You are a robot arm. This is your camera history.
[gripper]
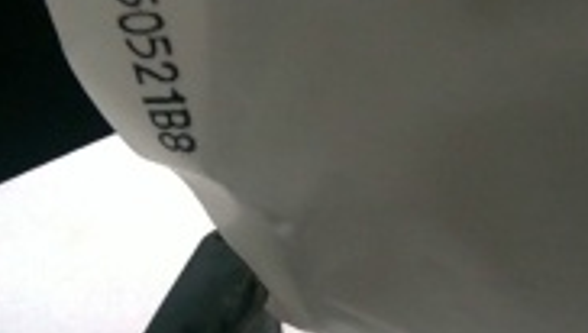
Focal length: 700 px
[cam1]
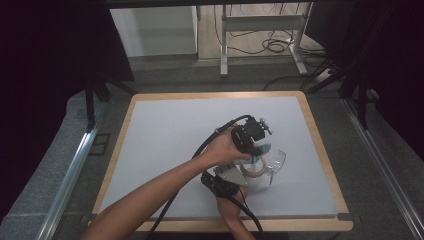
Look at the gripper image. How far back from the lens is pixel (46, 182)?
16.5 inches.

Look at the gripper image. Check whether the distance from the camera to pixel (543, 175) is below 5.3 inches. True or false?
True.

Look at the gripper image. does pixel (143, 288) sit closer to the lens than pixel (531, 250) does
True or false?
False.

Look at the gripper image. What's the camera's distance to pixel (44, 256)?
13.5 inches.

